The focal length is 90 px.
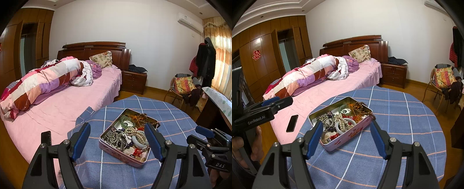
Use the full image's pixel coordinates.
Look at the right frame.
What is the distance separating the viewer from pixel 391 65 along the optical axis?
1476mm

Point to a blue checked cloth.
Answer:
(398, 116)

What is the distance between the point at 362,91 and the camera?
48.1cm

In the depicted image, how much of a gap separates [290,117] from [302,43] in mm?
3020

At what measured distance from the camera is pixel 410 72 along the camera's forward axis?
5.207 ft

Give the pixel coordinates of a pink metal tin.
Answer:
(347, 138)

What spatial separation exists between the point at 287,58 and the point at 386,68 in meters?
3.59

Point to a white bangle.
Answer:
(348, 120)

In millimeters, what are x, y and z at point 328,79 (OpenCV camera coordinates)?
(-229, -270, 1174)

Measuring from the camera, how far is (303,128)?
318 millimetres

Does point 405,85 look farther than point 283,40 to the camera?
No

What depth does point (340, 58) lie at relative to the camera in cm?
130.2

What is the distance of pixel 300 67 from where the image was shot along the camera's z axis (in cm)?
103.2

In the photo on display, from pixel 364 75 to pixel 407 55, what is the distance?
4.346 feet

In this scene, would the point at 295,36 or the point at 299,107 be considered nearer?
the point at 299,107

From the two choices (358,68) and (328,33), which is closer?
(358,68)

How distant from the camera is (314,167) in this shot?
184 mm

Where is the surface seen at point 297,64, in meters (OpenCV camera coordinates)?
(-1.677, -1.225, 2.638)

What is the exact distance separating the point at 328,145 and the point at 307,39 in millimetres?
3625

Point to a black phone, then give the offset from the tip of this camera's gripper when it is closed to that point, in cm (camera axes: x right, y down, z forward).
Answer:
[292, 123], offset (-39.1, 13.9, 42.7)

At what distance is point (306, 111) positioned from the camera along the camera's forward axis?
65.5 centimetres
